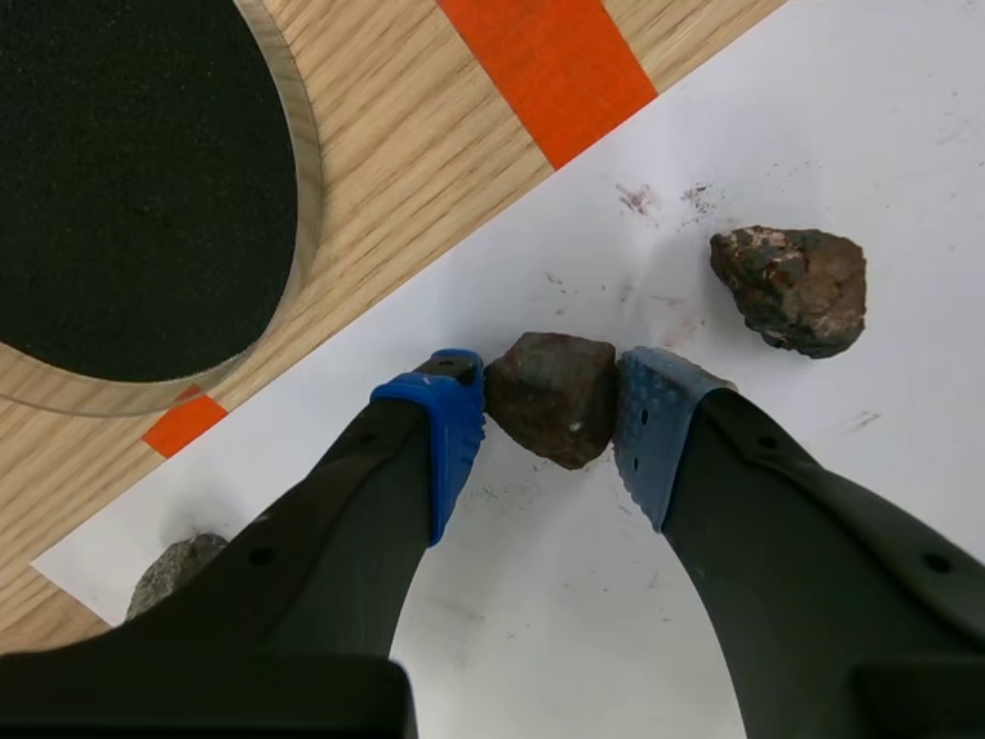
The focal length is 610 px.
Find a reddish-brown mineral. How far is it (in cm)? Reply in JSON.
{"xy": [788, 287], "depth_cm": 8.8}
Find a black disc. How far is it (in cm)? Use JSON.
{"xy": [140, 171], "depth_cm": 10.3}
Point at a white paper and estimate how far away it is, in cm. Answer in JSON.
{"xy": [862, 125], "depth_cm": 9.6}
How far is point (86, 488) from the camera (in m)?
0.136
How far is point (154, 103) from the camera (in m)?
0.098
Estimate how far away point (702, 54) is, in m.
0.094
